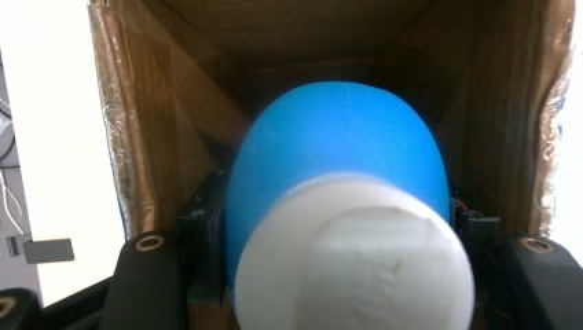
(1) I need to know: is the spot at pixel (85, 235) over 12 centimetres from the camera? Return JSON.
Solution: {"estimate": true}
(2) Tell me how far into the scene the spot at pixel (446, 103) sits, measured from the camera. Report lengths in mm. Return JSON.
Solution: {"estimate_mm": 108}
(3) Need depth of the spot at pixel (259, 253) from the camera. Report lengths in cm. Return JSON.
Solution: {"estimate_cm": 5.9}
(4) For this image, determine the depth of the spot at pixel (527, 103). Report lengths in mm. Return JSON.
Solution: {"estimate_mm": 68}
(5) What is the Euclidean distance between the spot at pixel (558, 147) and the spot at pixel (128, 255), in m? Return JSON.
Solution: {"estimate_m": 0.098}
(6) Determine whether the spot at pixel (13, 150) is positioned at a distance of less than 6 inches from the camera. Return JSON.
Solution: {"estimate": false}
